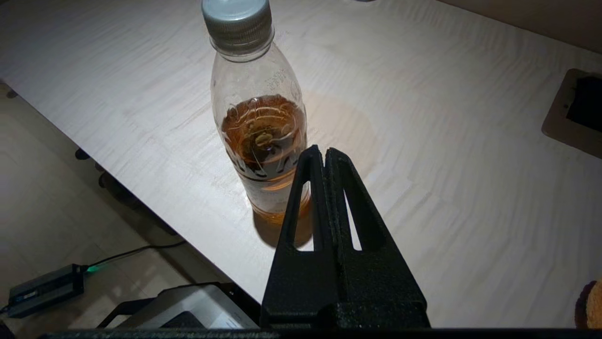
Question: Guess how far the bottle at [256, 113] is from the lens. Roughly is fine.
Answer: It's about 19 cm away.

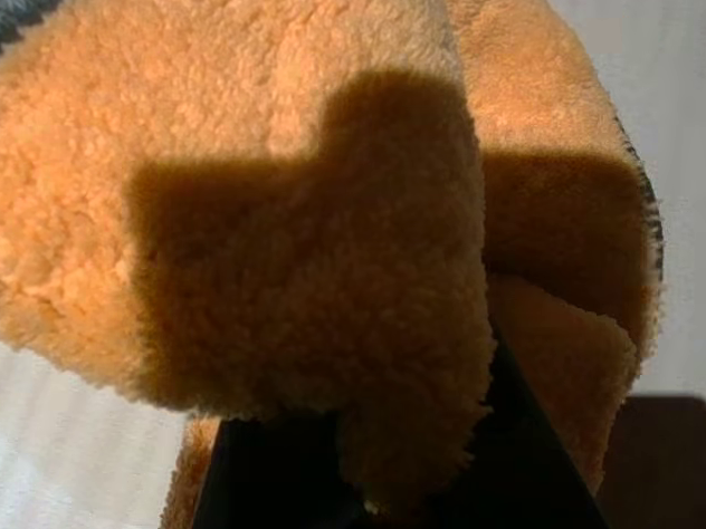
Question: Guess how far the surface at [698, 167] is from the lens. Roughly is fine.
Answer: It's about 16 cm away.

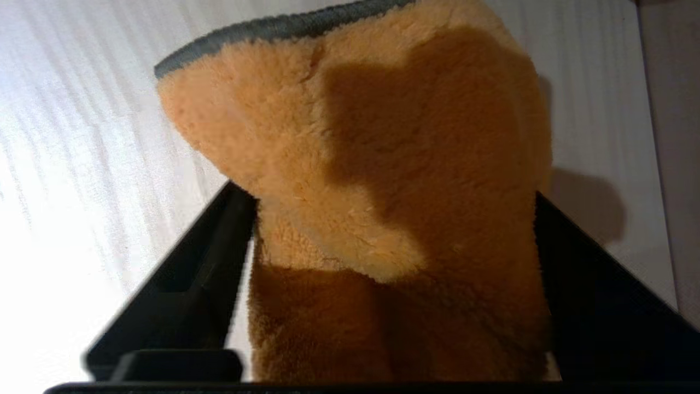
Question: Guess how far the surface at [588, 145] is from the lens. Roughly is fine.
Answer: It's about 16 cm away.

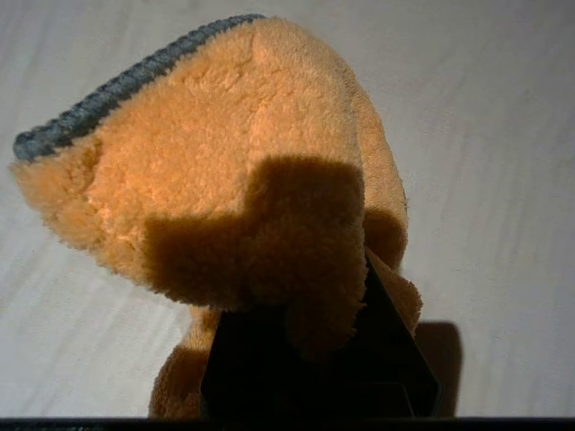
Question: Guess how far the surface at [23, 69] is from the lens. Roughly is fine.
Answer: It's about 18 cm away.

